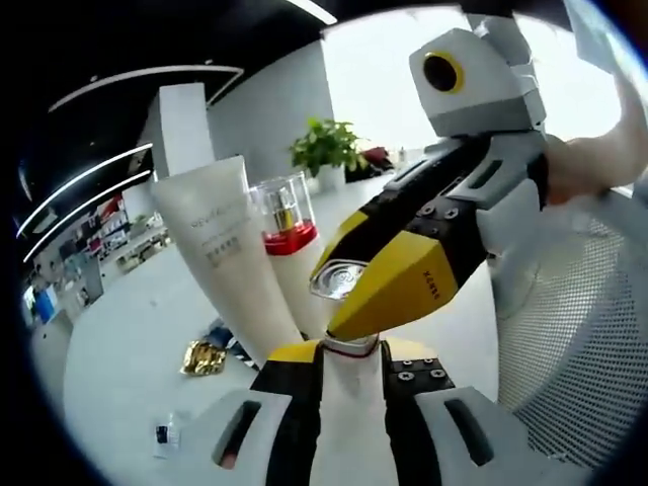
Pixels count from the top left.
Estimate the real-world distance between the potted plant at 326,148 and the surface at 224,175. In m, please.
approx. 0.878 meters
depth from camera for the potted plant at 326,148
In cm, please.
approx. 87.8 centimeters
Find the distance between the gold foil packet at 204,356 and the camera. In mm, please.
approx. 196 millimeters
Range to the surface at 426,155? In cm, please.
approx. 12.8 centimeters
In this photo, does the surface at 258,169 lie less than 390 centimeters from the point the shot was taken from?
yep
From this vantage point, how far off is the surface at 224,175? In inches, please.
approx. 4.0 inches
